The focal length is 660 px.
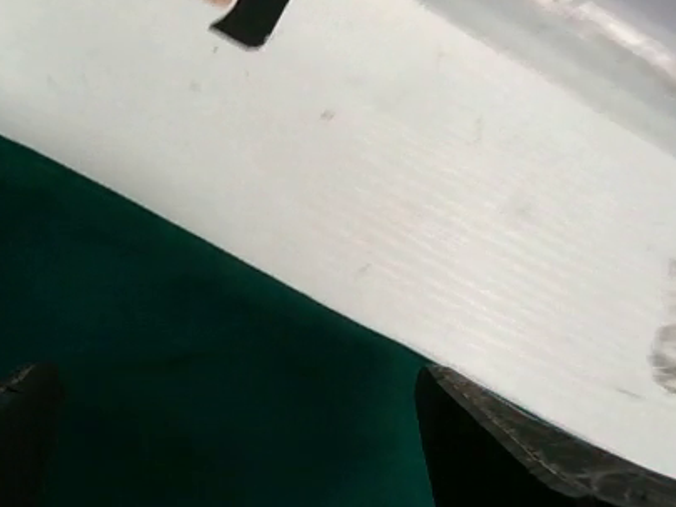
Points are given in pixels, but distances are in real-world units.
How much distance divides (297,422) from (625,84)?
146 millimetres

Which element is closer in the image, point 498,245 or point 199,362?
point 199,362

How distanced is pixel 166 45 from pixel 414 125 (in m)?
0.072

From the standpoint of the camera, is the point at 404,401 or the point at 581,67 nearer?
the point at 404,401

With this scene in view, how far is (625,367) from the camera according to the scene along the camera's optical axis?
0.197 metres

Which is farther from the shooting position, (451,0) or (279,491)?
(451,0)

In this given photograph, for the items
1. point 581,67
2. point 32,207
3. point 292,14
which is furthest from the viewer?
point 581,67

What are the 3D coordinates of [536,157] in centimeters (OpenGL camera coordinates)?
(5.7, 2.7, -20.0)

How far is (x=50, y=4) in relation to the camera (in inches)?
6.71

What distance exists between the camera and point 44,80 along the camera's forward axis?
16.7cm

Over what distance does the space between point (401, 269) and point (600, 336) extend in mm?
62

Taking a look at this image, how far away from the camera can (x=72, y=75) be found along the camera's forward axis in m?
0.169

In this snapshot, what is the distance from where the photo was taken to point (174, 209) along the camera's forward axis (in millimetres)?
171

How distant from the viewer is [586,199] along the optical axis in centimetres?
20.2

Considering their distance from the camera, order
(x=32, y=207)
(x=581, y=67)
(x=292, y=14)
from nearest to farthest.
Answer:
(x=32, y=207)
(x=292, y=14)
(x=581, y=67)

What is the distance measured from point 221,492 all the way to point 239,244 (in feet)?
0.211

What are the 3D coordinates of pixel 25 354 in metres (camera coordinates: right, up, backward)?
(-0.076, -0.025, -0.152)

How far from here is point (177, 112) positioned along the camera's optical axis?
0.175 m

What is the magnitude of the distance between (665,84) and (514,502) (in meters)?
0.175

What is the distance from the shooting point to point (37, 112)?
165mm

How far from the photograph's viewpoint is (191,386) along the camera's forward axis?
0.160m

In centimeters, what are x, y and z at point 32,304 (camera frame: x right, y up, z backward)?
(-7.5, -1.2, -15.4)

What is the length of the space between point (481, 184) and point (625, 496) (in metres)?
0.127
